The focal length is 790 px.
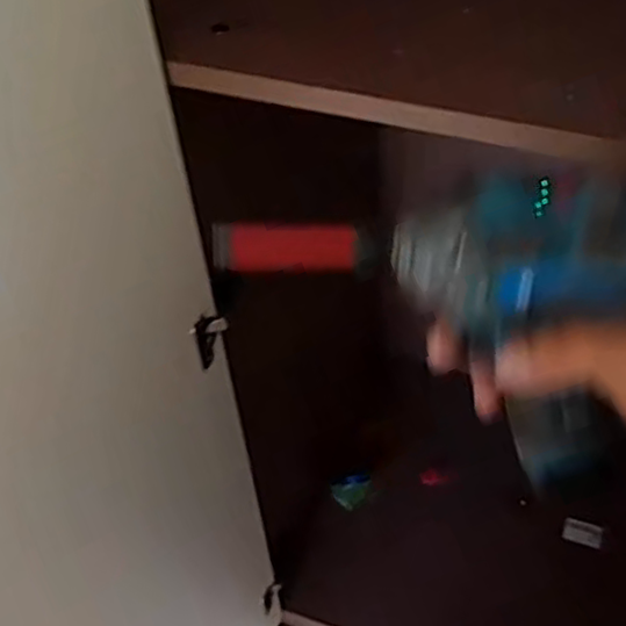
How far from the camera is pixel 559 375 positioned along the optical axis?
0.364 m

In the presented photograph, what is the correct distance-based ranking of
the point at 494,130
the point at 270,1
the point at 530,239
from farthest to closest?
the point at 270,1
the point at 494,130
the point at 530,239

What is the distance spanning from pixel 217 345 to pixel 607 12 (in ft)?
1.975

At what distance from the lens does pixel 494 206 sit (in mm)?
329

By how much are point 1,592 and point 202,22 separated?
1.713 ft

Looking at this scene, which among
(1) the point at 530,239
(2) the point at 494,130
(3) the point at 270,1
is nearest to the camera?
(1) the point at 530,239

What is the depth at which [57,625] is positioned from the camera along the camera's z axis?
64.0 cm

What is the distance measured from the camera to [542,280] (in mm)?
326

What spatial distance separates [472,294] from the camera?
1.112 feet

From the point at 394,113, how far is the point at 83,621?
486 millimetres

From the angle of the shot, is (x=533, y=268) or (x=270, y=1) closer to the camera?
(x=533, y=268)

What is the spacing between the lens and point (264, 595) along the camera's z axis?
46.57 inches

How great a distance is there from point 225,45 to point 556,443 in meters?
0.516

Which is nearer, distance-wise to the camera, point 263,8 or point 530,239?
point 530,239

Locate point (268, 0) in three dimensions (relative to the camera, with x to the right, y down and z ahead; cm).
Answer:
(-4.2, -29.6, 75.3)

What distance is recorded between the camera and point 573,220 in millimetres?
318

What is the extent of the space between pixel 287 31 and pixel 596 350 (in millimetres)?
519

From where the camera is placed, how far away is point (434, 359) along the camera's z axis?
0.389m

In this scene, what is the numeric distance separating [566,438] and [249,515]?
2.075ft

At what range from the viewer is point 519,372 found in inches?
14.34

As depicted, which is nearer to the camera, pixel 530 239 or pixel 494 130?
pixel 530 239

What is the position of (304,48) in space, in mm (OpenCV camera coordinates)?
(-8, -254, 760)

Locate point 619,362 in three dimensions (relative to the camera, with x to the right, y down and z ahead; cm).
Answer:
(14.0, 2.3, 36.1)
